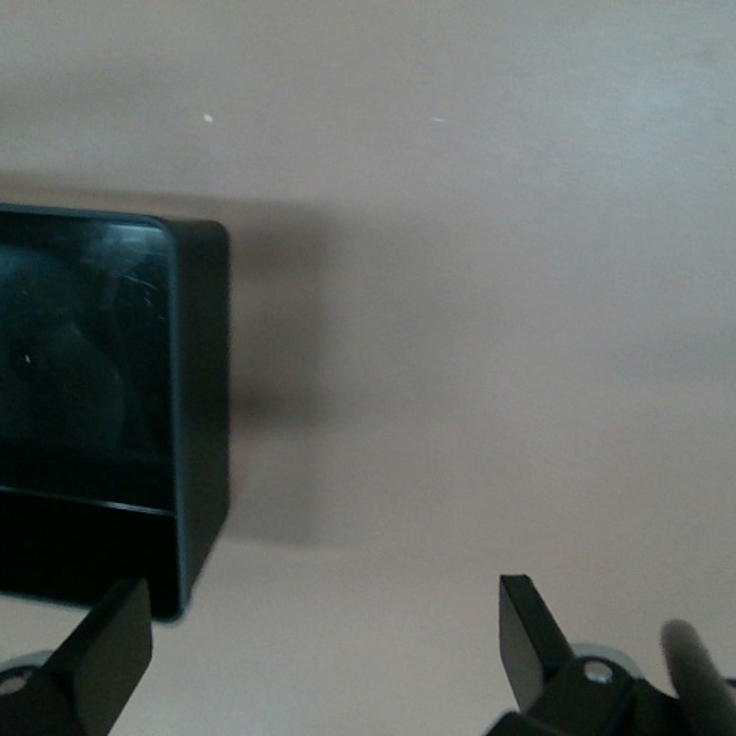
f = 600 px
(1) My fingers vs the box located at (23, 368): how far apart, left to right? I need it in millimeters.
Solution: Maybe 237 millimeters to the left.
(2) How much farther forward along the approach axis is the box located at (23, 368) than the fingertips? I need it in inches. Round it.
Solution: 11 inches.
